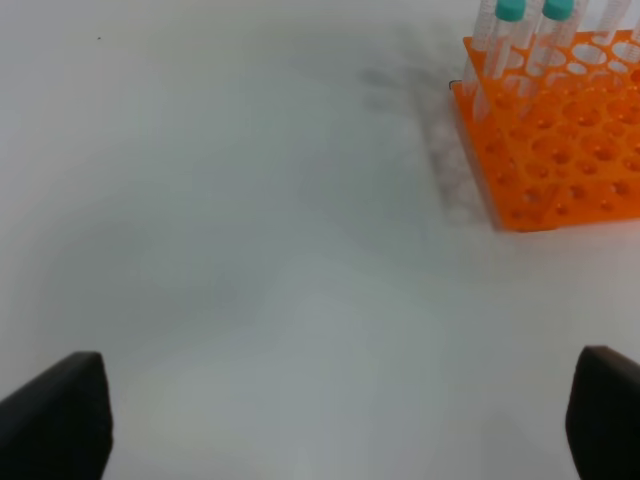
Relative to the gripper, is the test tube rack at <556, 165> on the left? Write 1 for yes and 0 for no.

0

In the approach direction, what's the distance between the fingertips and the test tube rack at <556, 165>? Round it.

28 centimeters

